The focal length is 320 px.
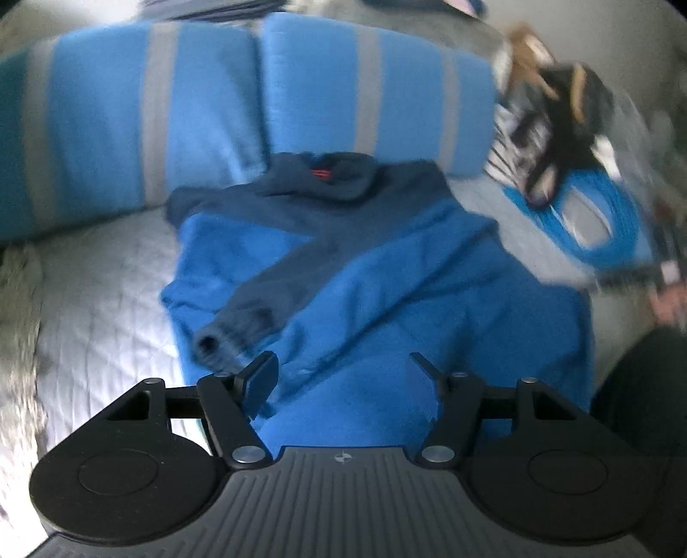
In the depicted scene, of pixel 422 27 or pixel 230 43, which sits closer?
pixel 230 43

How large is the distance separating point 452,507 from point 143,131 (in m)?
0.52

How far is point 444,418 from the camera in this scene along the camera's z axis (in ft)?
0.24

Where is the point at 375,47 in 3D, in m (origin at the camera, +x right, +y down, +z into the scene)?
(0.062, -0.446, 0.468)

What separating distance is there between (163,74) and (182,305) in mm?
349

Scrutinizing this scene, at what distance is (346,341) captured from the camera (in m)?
0.28

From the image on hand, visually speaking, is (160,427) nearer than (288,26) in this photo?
Yes

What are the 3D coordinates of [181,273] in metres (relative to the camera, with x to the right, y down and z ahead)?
(-0.178, -0.016, 0.326)

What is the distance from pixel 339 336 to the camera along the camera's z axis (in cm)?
28.3

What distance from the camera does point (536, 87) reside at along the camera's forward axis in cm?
56.4

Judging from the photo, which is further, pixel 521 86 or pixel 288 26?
pixel 521 86

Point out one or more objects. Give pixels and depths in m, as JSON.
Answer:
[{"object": "grey quilted bed", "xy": [99, 275], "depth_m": 0.348}, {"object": "blue sweater", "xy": [387, 292], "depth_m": 0.324}]

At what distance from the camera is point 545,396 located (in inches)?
3.07

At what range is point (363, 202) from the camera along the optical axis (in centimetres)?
46.6

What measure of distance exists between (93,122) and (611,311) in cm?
87.0

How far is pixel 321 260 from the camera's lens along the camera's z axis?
0.36 meters

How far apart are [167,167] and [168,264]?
0.16 meters

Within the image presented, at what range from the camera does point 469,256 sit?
38.5cm
